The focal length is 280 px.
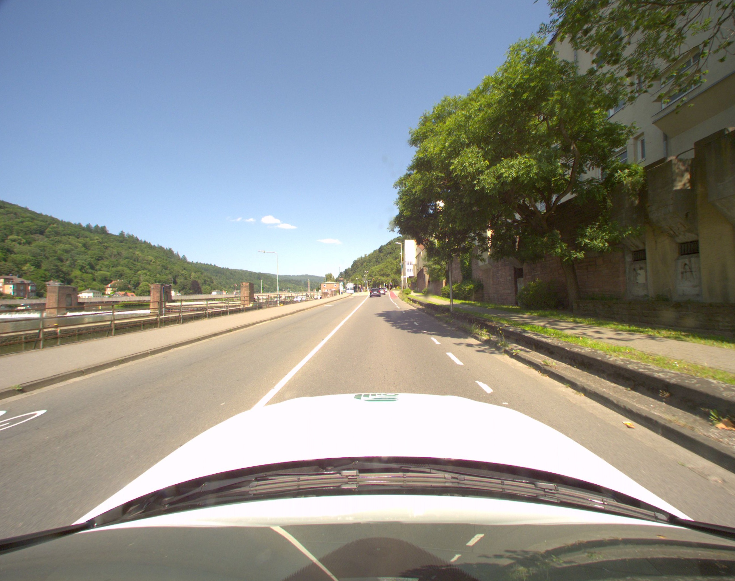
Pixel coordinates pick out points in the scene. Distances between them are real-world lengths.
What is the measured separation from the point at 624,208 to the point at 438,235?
22.7 feet

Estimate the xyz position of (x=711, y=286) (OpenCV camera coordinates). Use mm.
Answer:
(8681, -48, 7050)

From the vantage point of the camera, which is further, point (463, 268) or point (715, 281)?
point (463, 268)

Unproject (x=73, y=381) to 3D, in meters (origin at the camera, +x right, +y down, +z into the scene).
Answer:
(-5.92, 1.81, 5.43)

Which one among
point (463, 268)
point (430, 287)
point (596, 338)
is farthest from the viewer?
point (430, 287)

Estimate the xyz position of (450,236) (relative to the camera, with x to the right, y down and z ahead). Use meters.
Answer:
(3.74, -2.48, 13.19)

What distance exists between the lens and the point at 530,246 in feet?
33.5

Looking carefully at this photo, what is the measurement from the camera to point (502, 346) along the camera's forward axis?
659 centimetres

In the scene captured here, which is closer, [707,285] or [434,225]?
[707,285]

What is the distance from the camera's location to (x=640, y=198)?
874 centimetres

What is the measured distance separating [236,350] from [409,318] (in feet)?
26.8

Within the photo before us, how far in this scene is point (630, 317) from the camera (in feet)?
27.3

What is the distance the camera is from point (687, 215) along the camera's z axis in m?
7.36

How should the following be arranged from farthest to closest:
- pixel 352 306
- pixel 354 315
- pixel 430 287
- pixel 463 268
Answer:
pixel 430 287
pixel 463 268
pixel 352 306
pixel 354 315

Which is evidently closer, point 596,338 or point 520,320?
point 596,338

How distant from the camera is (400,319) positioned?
44.1 ft

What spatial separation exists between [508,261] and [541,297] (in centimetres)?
562

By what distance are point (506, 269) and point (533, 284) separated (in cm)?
556

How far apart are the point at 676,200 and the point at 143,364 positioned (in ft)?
46.8

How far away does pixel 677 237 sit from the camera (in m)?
7.91

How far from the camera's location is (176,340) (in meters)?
9.08

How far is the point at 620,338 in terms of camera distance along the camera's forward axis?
5.79 m

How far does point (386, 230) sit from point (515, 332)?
8.18 meters
